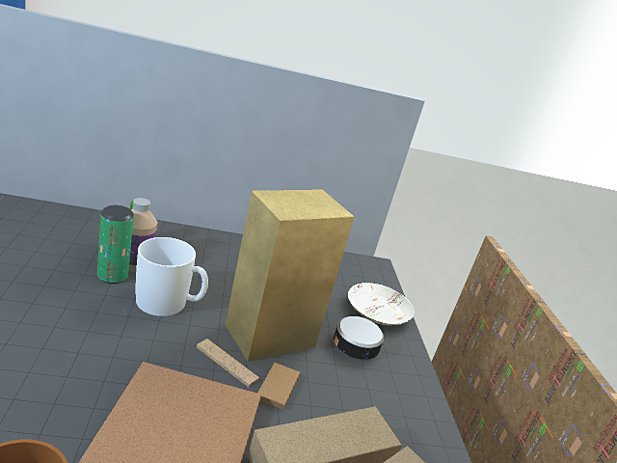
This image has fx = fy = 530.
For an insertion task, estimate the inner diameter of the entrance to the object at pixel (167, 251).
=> 8.9 centimeters
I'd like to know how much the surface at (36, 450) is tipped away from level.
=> 89 deg
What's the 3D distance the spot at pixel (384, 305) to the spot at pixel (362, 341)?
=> 19.2 centimeters
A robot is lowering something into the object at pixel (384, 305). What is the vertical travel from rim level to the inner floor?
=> 1.6 centimeters
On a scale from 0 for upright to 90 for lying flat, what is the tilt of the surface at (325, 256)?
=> 0 deg
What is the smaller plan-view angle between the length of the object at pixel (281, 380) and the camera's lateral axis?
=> 74 deg
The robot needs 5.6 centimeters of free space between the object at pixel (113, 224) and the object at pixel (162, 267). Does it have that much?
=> No
